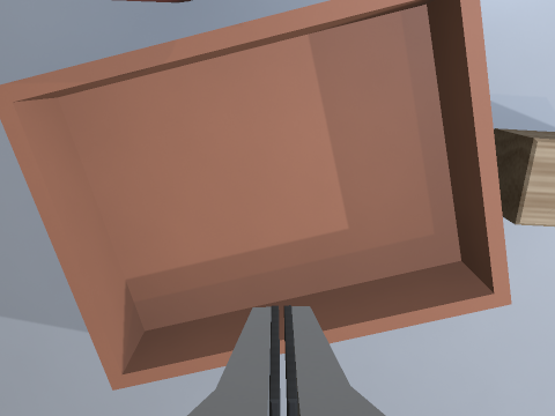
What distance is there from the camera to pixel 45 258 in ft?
0.720

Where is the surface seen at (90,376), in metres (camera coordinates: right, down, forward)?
(-0.098, 0.089, 0.238)

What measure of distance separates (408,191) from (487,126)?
0.051 metres

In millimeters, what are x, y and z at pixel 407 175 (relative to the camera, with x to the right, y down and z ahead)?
(59, -15, 205)

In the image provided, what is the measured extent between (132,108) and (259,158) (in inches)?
2.33

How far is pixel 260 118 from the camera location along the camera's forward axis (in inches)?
7.77

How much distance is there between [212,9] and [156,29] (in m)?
0.025

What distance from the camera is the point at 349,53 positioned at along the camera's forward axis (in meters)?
0.190

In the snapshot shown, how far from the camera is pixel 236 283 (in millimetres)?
220

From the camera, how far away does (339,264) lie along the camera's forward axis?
0.712 ft

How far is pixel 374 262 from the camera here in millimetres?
217

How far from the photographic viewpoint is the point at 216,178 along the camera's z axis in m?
0.205

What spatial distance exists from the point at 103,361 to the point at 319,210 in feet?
0.376

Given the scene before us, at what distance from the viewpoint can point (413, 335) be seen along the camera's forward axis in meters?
0.232
